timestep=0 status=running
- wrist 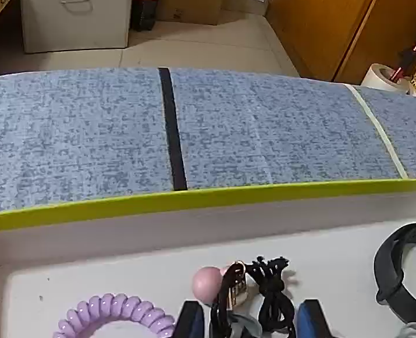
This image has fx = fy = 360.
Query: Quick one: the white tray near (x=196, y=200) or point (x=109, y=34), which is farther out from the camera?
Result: point (x=109, y=34)
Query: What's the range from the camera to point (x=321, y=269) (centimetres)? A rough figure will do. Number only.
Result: 16
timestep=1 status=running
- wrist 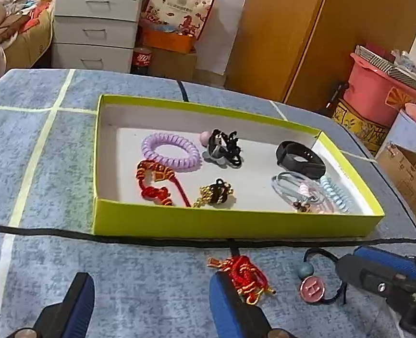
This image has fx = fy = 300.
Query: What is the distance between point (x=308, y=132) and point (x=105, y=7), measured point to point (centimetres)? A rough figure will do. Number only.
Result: 111
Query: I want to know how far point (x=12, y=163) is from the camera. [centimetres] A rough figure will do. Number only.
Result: 20
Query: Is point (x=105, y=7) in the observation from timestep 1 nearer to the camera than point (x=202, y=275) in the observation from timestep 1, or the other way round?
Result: point (x=202, y=275) in the observation from timestep 1
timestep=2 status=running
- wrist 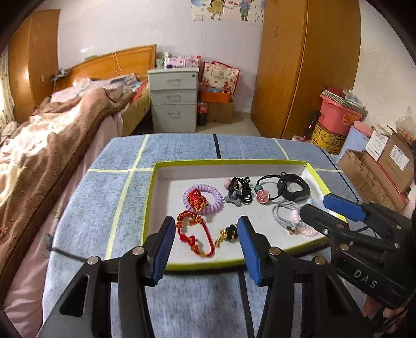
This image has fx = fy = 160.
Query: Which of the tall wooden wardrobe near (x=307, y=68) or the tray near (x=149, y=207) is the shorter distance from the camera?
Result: tray
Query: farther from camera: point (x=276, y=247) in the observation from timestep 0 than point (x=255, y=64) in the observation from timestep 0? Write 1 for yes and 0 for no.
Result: 0
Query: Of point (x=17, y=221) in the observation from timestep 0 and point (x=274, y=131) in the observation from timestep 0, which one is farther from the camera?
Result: point (x=274, y=131) in the observation from timestep 0
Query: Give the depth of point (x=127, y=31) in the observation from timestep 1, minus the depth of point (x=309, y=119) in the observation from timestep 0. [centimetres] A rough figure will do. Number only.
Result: 96
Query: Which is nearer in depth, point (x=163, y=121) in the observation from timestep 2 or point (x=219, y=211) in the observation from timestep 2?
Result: point (x=219, y=211) in the observation from timestep 2
